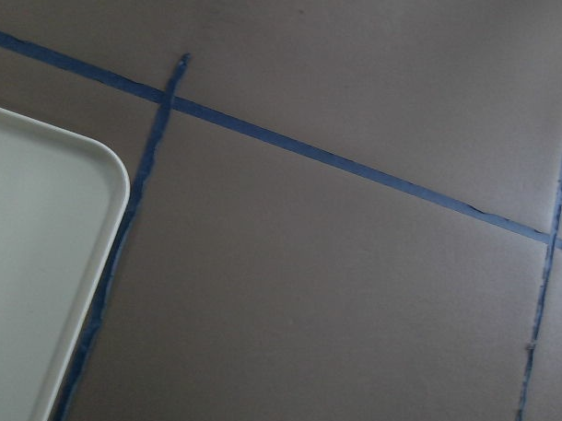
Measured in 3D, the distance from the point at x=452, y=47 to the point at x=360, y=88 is 114 millimetres.
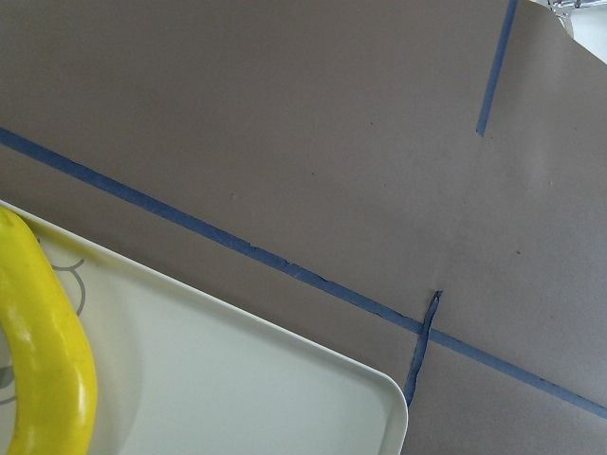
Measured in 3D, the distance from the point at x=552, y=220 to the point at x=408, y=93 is 203 millimetres.
